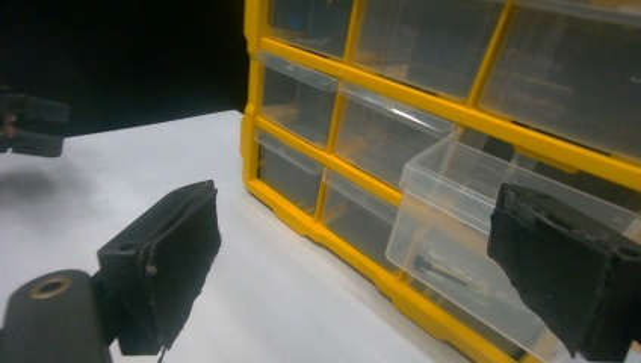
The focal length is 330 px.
Operator: Looking from the camera, how much further away is the spot at pixel 316,301 than the spot at pixel 507,167? (in m)
Robot: 0.106
Operator: For my depth test, please say which of the spot at pixel 484,155 and the spot at pixel 619,121 is the farther object.
Robot: spot at pixel 484,155
Operator: From this vantage point, how far off is the spot at pixel 560,26? (in m)
Robot: 0.199
